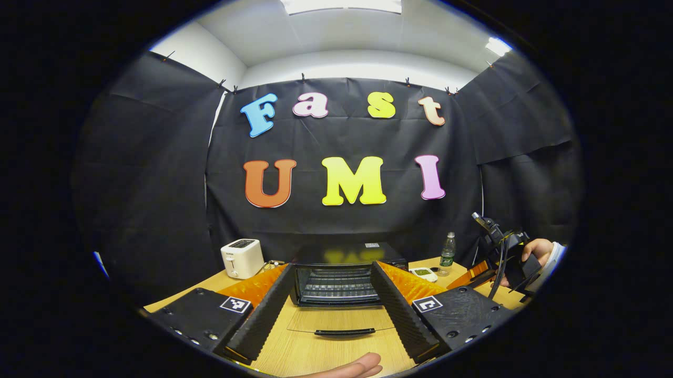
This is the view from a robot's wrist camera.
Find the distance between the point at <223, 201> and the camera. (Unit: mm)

797 mm

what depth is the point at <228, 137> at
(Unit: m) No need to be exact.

0.83 m

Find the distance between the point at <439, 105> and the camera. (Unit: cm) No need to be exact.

87 cm

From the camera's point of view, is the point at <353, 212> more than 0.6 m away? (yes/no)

yes

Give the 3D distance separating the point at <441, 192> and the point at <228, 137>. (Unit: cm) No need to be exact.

131 cm

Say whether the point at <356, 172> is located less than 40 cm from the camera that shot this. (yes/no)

no

